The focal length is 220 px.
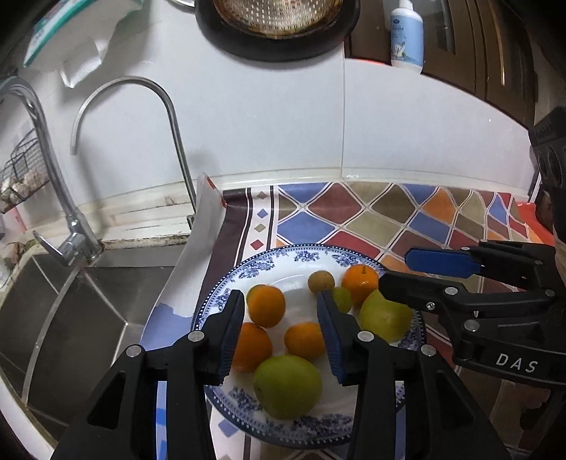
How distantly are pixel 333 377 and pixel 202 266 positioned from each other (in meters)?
0.196

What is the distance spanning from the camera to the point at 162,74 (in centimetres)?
22.1

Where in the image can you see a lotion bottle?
[406, 32]

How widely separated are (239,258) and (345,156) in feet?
0.760

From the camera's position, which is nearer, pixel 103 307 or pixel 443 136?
pixel 103 307

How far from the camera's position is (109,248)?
1.094 feet

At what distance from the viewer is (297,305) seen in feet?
0.690

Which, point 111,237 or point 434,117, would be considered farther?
point 111,237

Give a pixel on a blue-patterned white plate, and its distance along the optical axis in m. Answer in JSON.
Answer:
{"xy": [283, 253], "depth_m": 0.259}

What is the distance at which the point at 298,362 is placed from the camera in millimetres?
130

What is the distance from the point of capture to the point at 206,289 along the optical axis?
237 millimetres

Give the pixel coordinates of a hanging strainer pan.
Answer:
(276,21)

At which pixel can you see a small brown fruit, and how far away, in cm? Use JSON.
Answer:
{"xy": [321, 281], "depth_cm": 20.6}

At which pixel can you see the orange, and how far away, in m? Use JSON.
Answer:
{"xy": [265, 305], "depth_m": 0.182}

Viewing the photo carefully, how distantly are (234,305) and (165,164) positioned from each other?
32.6 cm

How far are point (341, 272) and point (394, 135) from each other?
0.831 ft

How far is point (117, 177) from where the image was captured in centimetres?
32.5

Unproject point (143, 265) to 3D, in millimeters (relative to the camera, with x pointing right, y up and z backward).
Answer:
(-220, -40, -299)

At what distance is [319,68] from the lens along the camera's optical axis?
23.6cm

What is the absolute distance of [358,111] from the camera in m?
0.277

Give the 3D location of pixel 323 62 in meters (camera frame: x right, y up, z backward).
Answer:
(0.062, 0.254, -0.229)

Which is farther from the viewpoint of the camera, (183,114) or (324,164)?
(324,164)

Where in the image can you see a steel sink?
(71, 304)
